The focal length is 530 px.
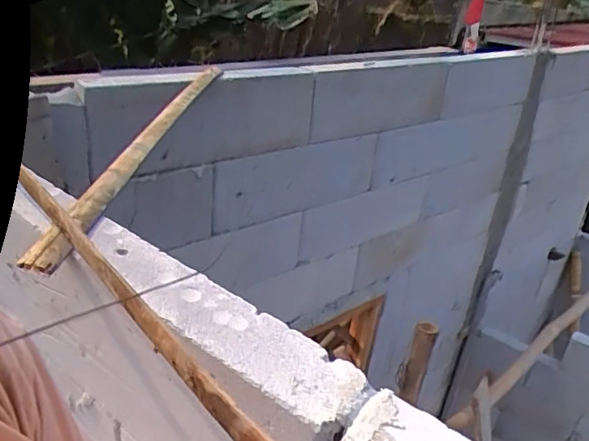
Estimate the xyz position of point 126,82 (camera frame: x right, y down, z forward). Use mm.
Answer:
(-376, -310, 1184)

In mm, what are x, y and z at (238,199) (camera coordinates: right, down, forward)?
(-162, -62, 1516)

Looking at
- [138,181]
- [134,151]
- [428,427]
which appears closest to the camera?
[428,427]

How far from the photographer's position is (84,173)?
3.700 feet

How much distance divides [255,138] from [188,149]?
199 mm

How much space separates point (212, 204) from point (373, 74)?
64.5cm

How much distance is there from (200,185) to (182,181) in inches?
2.43

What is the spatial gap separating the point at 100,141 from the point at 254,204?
52.7cm

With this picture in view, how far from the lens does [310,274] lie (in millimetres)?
1914

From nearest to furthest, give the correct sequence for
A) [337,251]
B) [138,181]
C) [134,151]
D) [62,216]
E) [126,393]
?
[62,216] → [126,393] → [134,151] → [138,181] → [337,251]

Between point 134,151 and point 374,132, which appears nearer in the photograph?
point 134,151

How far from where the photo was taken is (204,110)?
1306 mm

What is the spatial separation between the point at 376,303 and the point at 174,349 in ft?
6.500

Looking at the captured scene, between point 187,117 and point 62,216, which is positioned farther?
point 187,117

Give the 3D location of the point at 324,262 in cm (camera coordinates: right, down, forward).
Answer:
(10.8, 15.3, 192.7)

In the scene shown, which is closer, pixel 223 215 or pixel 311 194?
pixel 223 215

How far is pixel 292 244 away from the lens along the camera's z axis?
5.807 ft

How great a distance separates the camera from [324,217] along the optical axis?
180.2 centimetres

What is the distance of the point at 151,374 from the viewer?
53.4 cm

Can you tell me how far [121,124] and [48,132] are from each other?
0.490 ft

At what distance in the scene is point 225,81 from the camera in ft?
4.377

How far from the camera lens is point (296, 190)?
1650 mm

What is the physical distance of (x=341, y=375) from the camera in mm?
441
